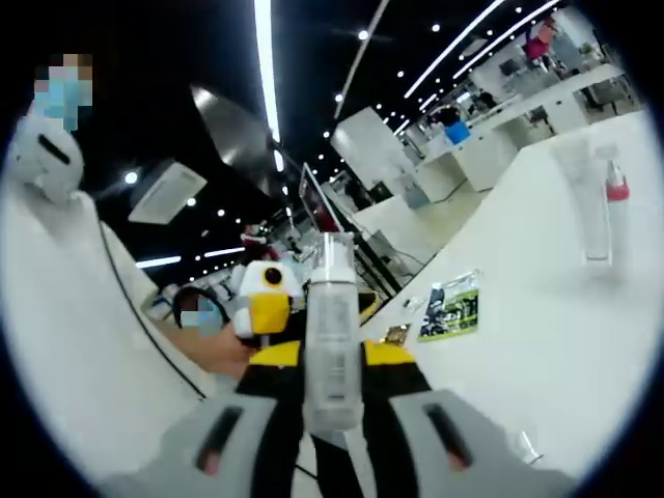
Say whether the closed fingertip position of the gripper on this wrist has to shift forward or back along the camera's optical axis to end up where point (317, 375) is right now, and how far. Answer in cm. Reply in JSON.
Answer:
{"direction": "back", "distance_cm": 3.8}

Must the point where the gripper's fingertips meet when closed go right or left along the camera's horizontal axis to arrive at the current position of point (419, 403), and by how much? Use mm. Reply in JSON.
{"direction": "right", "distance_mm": 18}

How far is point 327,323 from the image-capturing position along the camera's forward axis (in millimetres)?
102

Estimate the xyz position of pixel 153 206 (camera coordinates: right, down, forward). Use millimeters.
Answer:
(-2234, -493, 1964)

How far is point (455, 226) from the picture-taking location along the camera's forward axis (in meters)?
2.216

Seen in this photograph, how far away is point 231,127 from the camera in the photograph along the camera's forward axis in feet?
1.768

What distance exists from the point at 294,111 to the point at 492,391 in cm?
384.6

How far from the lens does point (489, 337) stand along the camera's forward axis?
0.231 meters

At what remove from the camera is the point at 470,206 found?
7.651 ft

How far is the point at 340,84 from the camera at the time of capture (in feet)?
9.776

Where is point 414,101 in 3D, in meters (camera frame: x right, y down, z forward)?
(2.096, -3.781, 4.425)

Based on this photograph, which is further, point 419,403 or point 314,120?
point 314,120

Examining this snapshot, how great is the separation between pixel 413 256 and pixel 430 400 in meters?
2.121

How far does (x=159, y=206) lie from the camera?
2073 mm

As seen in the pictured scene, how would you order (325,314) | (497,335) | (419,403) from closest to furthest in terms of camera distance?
(419,403)
(325,314)
(497,335)

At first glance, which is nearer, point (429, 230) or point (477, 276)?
point (477, 276)

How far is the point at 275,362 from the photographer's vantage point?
0.288ft

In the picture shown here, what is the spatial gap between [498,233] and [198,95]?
90.0cm

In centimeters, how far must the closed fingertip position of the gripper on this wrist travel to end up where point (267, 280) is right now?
13.6

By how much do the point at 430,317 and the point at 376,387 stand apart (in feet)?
1.151

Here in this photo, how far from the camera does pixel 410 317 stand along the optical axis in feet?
1.365

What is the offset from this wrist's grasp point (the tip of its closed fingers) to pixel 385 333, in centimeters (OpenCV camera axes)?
(9.9, 12.9, 29.9)

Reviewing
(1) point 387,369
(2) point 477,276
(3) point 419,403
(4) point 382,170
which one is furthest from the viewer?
(4) point 382,170

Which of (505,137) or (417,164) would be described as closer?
(505,137)

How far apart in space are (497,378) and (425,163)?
3.620 metres

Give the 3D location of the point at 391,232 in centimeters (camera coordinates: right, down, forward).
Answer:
(54.3, -13.0, 198.7)

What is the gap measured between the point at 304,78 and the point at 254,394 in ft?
11.237
